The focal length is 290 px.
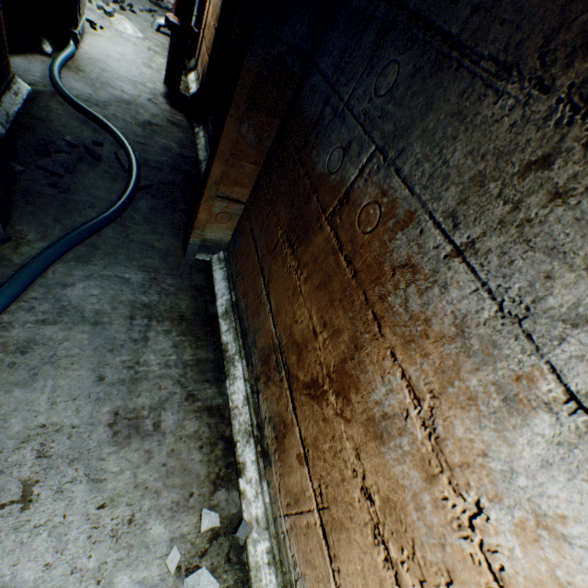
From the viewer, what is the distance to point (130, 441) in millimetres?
1520

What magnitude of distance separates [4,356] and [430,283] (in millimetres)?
2000

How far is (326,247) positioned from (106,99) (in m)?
3.60

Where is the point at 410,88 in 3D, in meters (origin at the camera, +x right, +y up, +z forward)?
(0.37, 0.66, 0.94)

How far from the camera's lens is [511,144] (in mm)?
677

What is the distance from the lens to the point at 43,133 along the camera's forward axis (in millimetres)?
2535

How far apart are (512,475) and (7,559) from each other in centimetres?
175

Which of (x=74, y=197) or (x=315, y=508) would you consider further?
(x=74, y=197)

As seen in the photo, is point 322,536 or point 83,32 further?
point 83,32

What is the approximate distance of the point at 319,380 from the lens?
1.22 meters

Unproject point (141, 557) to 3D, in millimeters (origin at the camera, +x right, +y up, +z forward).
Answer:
(-671, -1155, 1290)

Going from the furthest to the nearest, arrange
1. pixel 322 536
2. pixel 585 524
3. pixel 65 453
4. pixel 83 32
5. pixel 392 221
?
1. pixel 83 32
2. pixel 65 453
3. pixel 322 536
4. pixel 392 221
5. pixel 585 524

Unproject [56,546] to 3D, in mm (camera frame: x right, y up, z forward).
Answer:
(-969, -1029, 1199)

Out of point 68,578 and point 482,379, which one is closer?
point 482,379

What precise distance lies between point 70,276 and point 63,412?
0.88 m

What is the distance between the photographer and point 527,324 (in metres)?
0.62

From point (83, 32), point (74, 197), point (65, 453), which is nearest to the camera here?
point (65, 453)

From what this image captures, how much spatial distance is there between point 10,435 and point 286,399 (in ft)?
4.12

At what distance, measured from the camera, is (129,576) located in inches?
48.8

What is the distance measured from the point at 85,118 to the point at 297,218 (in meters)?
2.87

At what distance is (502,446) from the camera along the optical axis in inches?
25.3

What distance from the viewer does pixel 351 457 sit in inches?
40.5

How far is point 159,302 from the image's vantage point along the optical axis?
6.81 feet
